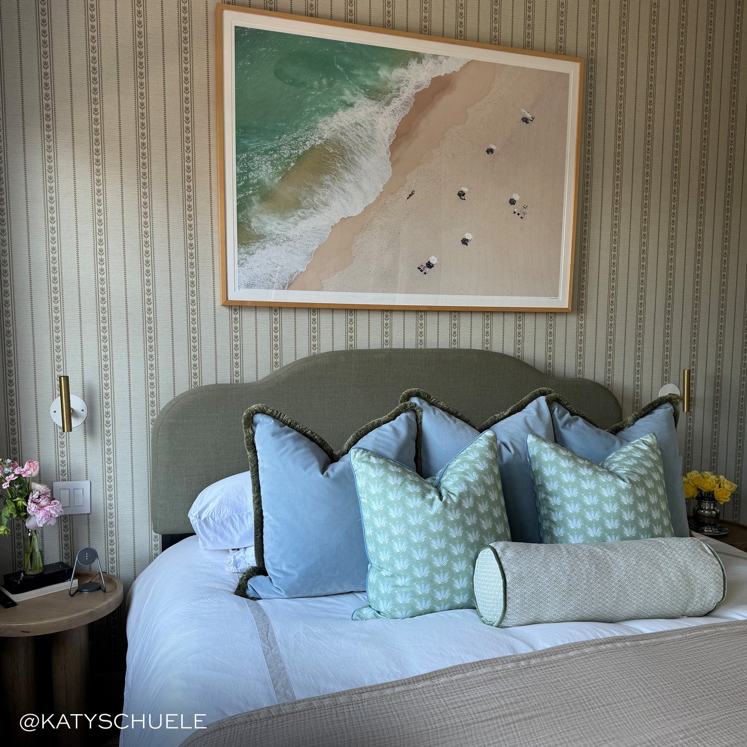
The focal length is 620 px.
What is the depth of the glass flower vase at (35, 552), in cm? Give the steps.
Edge pixels: (33, 529), (33, 575)
Physical span ≈ 13.9 cm
Span in pixels = 575 - 529 = 46 px
Depth = focal length × physical span / span in pixels = 620 × 13.9 / 46 = 187.3 cm
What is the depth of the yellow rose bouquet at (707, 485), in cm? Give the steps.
Edge pixels: (682, 480), (736, 488)
Physical span ≈ 21.1 cm
Span in pixels = √((736 - 682)² + (488 - 480)²) = 55 px
Depth = focal length × physical span / span in pixels = 620 × 21.1 / 55 = 237.9 cm
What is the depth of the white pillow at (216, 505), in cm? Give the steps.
Edge pixels: (232, 475), (232, 549)
Physical span ≈ 21.6 cm
Span in pixels = 549 - 475 = 74 px
Depth = focal length × physical span / span in pixels = 620 × 21.6 / 74 = 181.0 cm
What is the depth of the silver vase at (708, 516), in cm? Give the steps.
Edge pixels: (712, 497), (712, 536)
Physical span ≈ 15.0 cm
Span in pixels = 536 - 497 = 39 px
Depth = focal length × physical span / span in pixels = 620 × 15.0 / 39 = 238.5 cm
